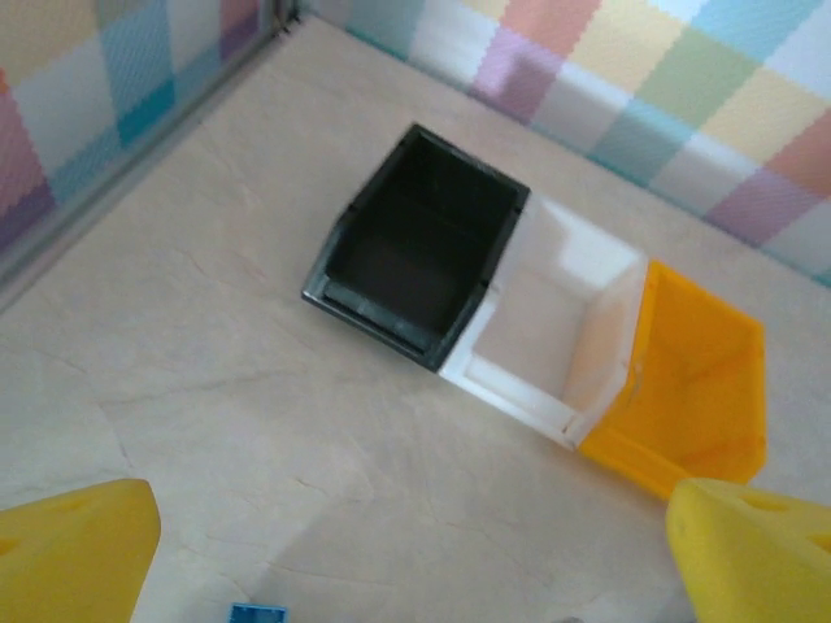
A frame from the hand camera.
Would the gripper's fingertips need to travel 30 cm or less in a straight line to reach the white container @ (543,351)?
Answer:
No
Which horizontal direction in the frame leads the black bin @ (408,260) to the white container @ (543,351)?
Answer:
right
